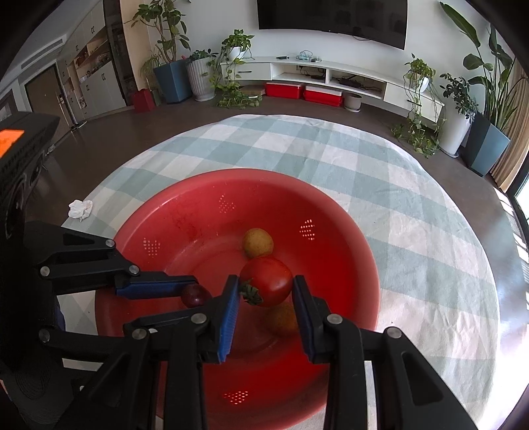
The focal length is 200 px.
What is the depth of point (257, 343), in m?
0.14
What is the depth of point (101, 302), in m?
0.10
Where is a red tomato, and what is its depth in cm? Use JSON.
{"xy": [265, 279], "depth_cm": 10.9}
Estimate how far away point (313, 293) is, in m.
0.15
